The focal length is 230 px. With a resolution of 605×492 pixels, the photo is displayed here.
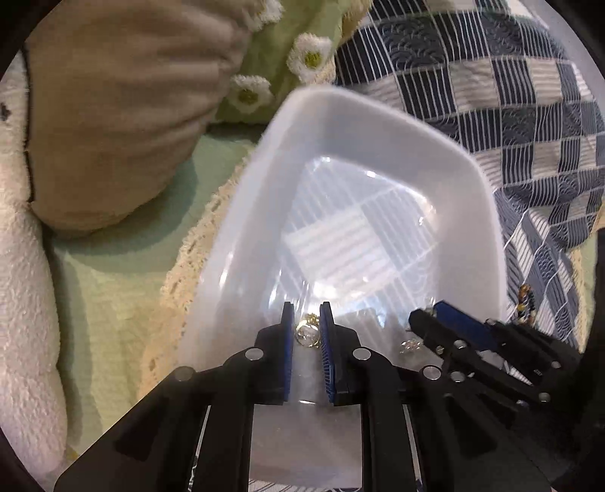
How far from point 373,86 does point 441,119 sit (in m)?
0.104

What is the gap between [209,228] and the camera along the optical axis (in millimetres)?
149

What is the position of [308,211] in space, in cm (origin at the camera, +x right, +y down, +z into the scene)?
(0.5, -3.5, 20.0)

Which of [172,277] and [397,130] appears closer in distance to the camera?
[172,277]

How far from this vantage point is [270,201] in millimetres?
143

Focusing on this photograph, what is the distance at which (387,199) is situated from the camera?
0.222m

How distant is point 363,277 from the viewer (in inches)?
7.49

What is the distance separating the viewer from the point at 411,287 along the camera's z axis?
0.643ft

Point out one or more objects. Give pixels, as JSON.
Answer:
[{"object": "gold ring", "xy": [307, 333]}]

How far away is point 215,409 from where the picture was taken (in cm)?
5.1

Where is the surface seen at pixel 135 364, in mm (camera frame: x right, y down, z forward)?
(-135, 91, 136)

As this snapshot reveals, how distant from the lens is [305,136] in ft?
0.593

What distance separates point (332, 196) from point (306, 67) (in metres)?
0.121

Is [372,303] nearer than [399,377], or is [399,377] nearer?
[399,377]

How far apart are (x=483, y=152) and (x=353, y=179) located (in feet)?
0.785

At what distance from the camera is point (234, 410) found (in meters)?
0.052

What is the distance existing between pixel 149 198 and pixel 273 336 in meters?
0.123

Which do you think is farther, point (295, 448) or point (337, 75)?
point (337, 75)
